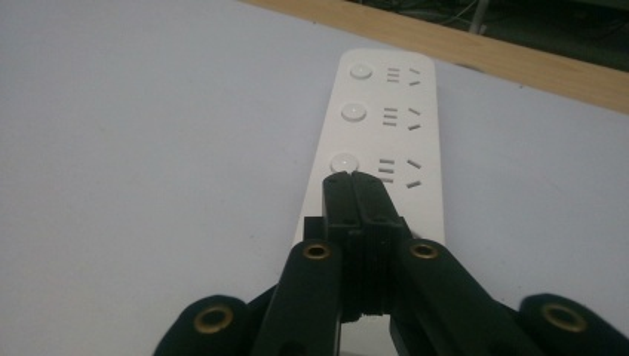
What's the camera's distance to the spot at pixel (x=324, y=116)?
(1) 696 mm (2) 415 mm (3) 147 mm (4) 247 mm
(4)
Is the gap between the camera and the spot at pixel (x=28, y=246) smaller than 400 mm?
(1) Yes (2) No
(1)
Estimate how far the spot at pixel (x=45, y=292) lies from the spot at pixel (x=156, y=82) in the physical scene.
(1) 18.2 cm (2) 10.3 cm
(1)
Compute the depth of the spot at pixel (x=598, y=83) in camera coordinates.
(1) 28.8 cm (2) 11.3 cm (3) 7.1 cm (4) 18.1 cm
(1)
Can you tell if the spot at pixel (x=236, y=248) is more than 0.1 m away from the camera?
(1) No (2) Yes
(2)
